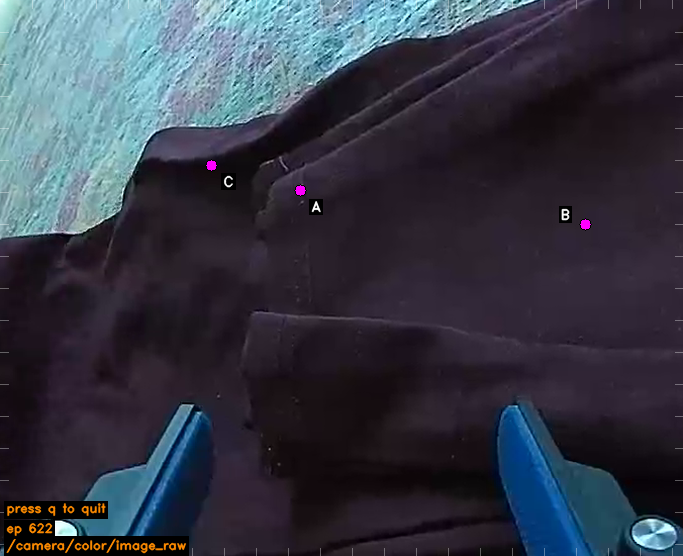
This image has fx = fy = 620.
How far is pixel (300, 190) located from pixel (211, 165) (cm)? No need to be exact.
7 centimetres

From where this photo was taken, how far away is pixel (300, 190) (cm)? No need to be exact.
22 centimetres

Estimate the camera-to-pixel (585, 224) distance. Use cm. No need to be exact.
15 centimetres

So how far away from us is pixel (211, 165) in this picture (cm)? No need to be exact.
27 centimetres

